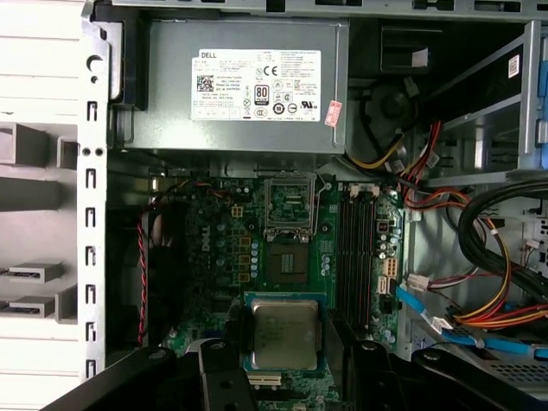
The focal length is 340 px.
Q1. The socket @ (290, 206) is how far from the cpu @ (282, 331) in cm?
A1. It comes to 20.3 cm.

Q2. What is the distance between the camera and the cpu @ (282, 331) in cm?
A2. Somewhere near 15.5 cm.

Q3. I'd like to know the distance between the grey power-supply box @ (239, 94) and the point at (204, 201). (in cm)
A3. 16.3 cm or so.

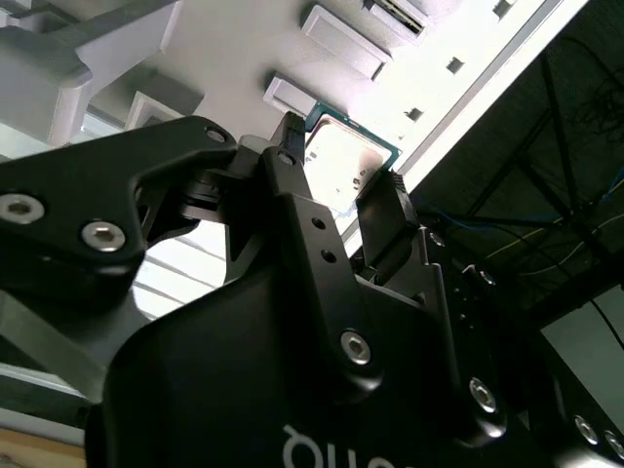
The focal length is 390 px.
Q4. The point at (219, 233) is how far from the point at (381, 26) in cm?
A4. It comes to 20.8 cm.

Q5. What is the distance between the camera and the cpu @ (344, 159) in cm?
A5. Somewhere near 15.0 cm.

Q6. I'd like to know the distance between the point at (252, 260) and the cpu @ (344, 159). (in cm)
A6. 6.9 cm or so.

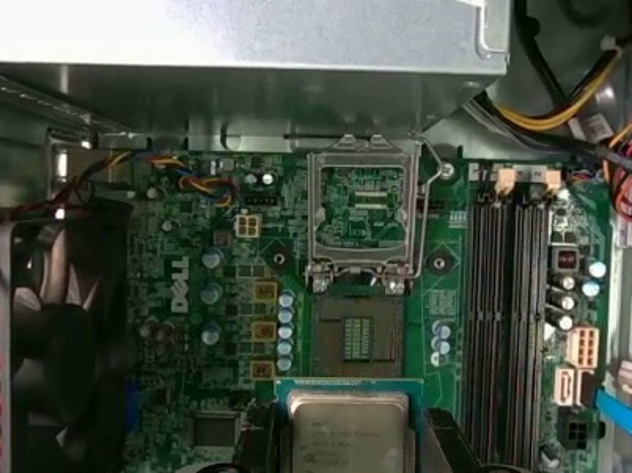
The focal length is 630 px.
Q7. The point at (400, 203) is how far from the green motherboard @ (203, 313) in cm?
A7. It comes to 10.5 cm.

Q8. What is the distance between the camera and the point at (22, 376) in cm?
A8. Somewhere near 17.9 cm.

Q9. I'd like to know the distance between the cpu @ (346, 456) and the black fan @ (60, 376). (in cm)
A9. 9.1 cm or so.

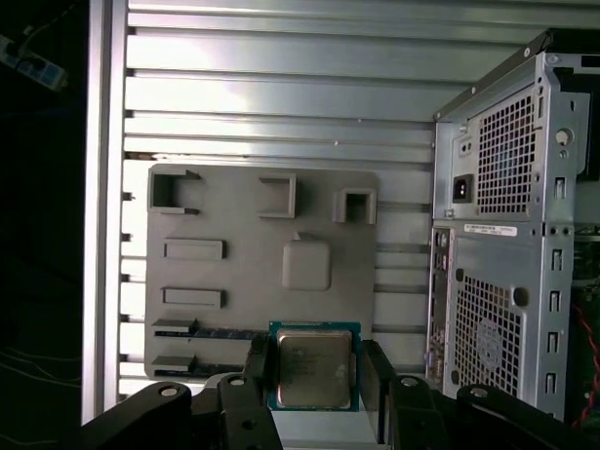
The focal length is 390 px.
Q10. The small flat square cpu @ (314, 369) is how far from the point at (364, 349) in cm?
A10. It comes to 2.3 cm.

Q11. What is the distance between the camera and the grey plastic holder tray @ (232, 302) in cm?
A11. Somewhere near 36.8 cm.

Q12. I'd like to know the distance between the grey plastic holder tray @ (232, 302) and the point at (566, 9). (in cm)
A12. 42.1 cm or so.

